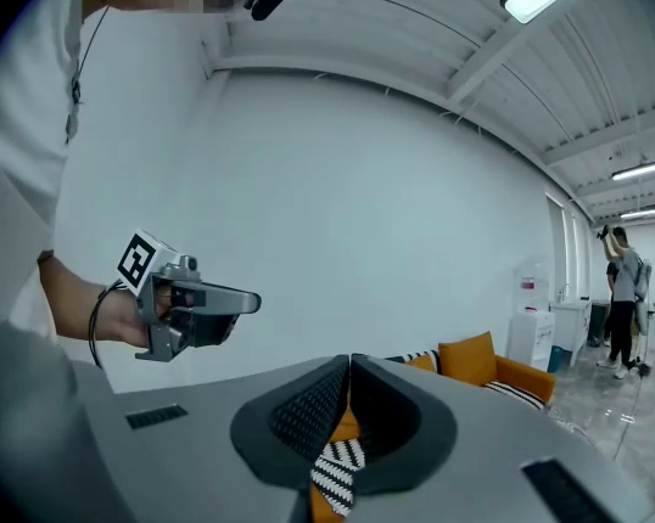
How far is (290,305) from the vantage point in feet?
3.428

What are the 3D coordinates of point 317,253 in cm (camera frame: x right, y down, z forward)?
(-6.2, -4.6, 108.7)

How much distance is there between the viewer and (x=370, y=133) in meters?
1.187

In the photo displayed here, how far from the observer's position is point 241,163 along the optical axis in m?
1.052

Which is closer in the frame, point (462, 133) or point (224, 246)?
point (224, 246)

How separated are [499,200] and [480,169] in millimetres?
387

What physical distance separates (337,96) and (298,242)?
4.039 feet

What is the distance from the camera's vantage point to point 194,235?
99.0cm

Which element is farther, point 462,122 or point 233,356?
point 462,122

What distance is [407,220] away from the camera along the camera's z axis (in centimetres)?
118.1

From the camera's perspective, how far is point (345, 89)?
1188 mm

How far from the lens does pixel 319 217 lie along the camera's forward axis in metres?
1.101

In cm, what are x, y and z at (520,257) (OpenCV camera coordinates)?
(206.2, -3.5, 135.3)

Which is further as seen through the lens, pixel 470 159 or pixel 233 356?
pixel 470 159

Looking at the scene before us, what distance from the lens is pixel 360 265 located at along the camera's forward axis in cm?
111.8

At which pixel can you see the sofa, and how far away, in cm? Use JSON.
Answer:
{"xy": [485, 361], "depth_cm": 97.5}

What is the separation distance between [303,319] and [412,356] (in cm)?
78.1

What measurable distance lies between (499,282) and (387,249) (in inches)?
49.20
